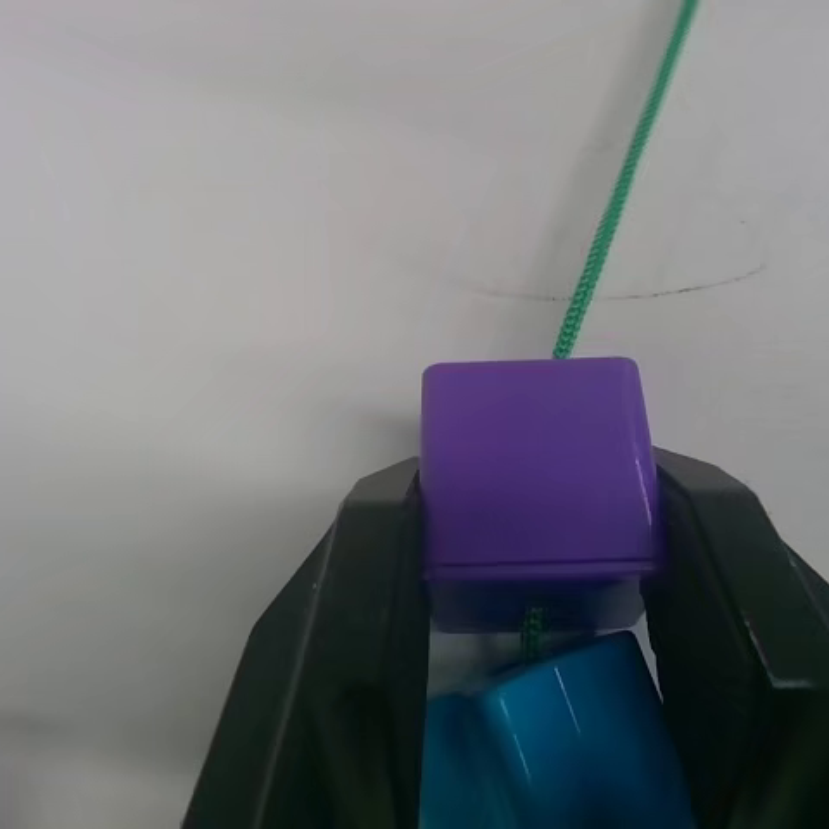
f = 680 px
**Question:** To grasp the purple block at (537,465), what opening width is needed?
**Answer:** It measures about 1.0 in.

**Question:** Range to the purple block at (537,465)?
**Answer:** Looks like 3.2 in.

